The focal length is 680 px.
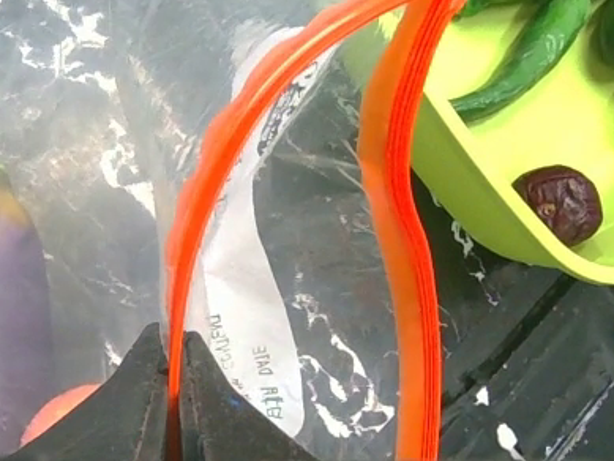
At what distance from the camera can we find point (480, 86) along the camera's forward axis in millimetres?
442

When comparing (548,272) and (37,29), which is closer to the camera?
(37,29)

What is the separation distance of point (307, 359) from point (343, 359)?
2.2 centimetres

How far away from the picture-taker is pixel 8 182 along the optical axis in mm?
321

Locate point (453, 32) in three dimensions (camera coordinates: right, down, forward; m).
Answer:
(0.089, -0.124, 0.456)

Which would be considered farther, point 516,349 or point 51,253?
point 516,349

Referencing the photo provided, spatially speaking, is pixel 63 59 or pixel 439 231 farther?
pixel 439 231

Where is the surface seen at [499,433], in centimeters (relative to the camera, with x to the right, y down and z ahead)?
(11.3, 12.2, 43.1)

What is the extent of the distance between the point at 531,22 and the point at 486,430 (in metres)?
0.256

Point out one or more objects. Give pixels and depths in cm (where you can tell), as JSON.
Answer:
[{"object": "dark plum", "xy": [561, 199], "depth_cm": 41.8}, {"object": "clear zip-top bag", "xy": [63, 114]}, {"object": "green tray", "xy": [539, 146], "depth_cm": 47.3}, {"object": "orange peach", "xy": [54, 411]}, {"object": "red-orange zipper", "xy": [204, 180]}]

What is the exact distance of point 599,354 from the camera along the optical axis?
474mm

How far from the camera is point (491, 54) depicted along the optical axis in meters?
0.465

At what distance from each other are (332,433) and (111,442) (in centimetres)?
31.4

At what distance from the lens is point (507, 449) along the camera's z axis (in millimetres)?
431

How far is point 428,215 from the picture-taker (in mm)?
432

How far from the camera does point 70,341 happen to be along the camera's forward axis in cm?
31.0

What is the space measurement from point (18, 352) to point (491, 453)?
0.284 meters

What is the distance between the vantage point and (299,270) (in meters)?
0.391
